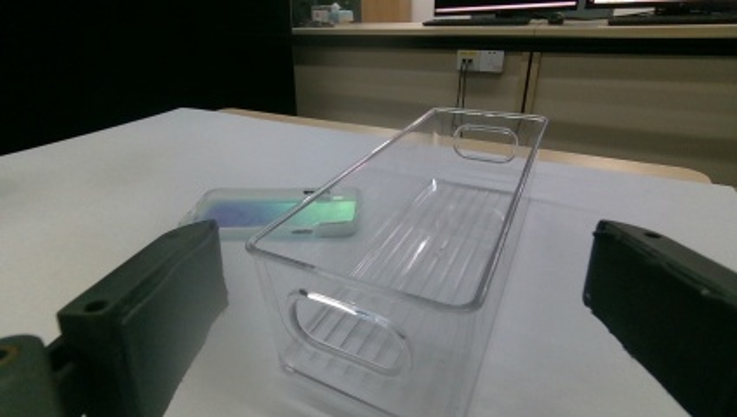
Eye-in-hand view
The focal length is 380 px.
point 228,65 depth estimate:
122.5 centimeters
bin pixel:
409,252
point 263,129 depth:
55.4 centimeters
